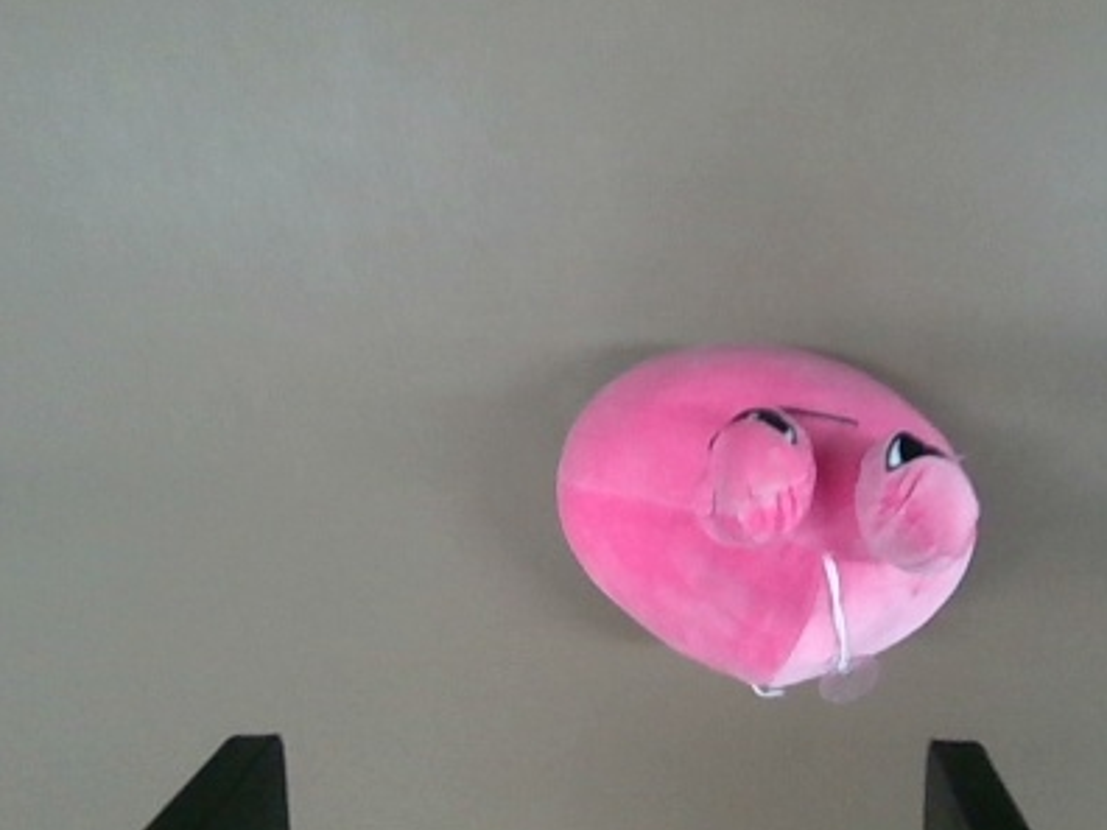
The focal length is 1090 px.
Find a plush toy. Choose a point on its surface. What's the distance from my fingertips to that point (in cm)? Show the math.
Where the fingertips would meet: at (606, 804), depth ≈ 16.4 cm
Plush toy: at (761, 501), depth ≈ 37.5 cm
Ahead = object depth − fingertip depth = 37.5 − 16.4 = 21.1 cm
Right of the fingertips ≈ 4.1 cm
Down from the fingertips ≈ -2.5 cm
Distance = √(ahead² + right² + down²) = √(21.1² + 4.1² + (-2.5)²) = 21.6 cm
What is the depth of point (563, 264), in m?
0.545
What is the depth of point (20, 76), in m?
0.525
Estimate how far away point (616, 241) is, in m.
0.544
